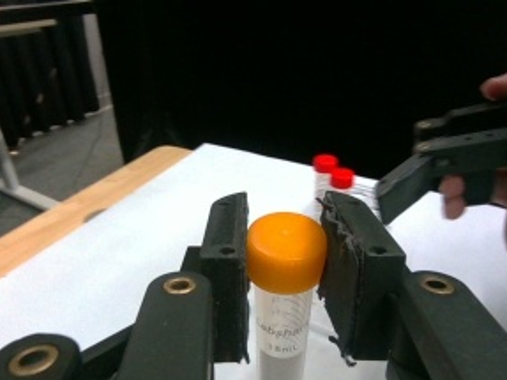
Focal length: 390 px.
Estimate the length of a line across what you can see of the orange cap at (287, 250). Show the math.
Actual span ≈ 2.0 cm
Opposite edges: (287, 212), (287, 294)
Span in the image = 294 - 212 = 82 px
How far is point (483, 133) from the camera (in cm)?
21.4
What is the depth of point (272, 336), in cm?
10.0
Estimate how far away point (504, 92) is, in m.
0.225
